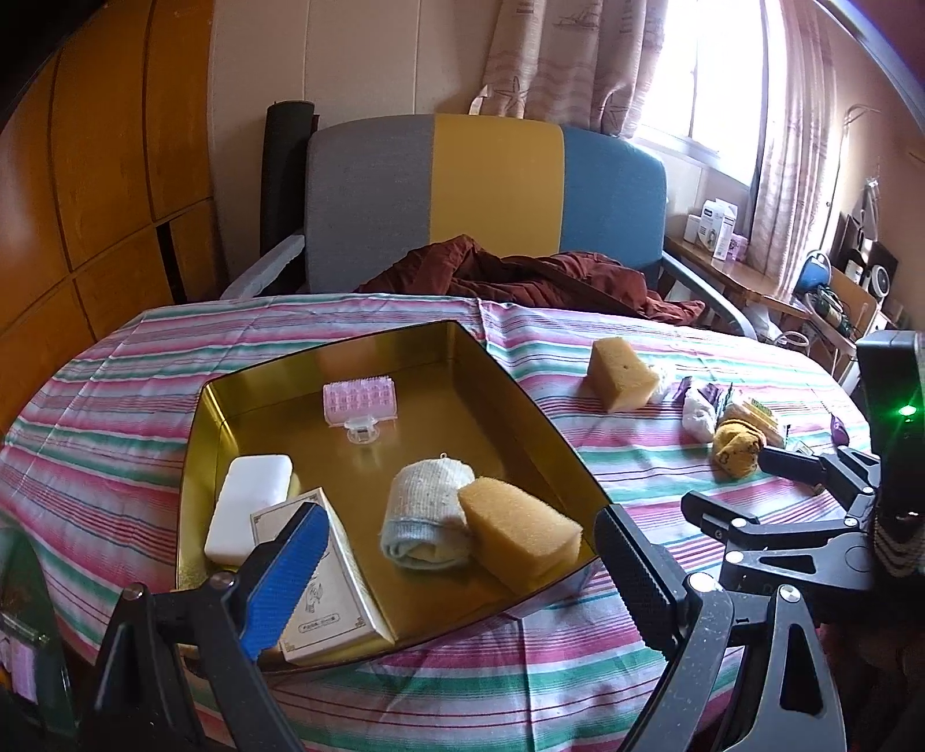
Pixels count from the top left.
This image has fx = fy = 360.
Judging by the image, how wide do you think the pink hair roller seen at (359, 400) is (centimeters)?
I'd say 6.4 cm.

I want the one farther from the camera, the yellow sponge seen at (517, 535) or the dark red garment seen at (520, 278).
The dark red garment is deeper.

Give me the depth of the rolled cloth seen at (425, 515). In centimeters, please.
Roughly 19.9 cm.

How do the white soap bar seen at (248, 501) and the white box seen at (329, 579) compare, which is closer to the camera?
Should be the white box.

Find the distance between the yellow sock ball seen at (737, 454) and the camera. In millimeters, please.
It's roughly 272 mm from the lens.

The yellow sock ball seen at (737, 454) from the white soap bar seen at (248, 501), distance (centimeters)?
I'd say 43.6 cm.

